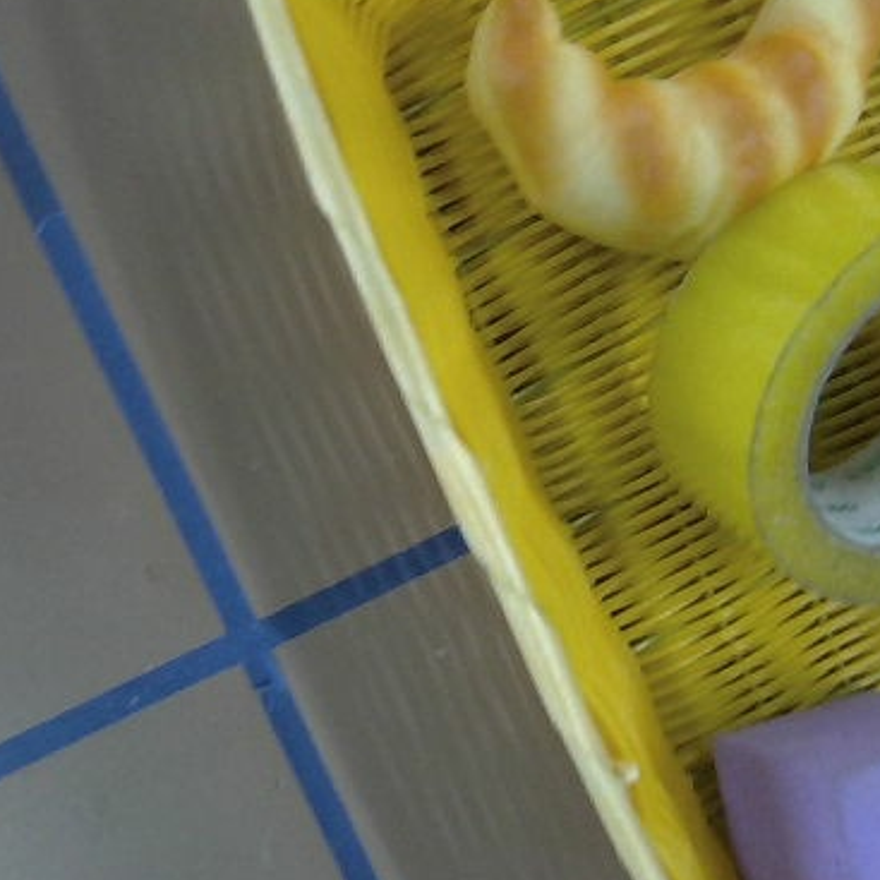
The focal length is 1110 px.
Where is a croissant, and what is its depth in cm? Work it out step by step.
Pixel: (643, 166)
Opposite edges: (494, 139), (864, 84)
Size in pixels = sqrt((864 - 494)**2 + (139 - 84)**2) = 374 px
Physical size ~ 10.2 cm
Depth = focal length * physical size / size in pixels = 1110 * 10.2 / 374 = 30.3 cm
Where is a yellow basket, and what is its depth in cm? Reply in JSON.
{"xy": [660, 629], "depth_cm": 34.6}
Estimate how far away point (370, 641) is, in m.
0.344
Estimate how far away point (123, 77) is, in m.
0.310
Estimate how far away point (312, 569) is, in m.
0.338
